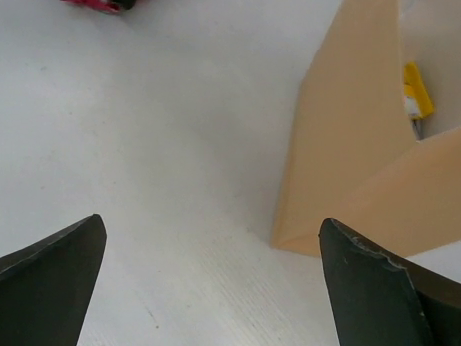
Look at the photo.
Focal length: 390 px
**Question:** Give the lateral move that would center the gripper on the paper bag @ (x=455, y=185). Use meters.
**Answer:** right by 0.13

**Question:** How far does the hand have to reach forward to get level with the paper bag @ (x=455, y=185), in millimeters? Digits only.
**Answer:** 57

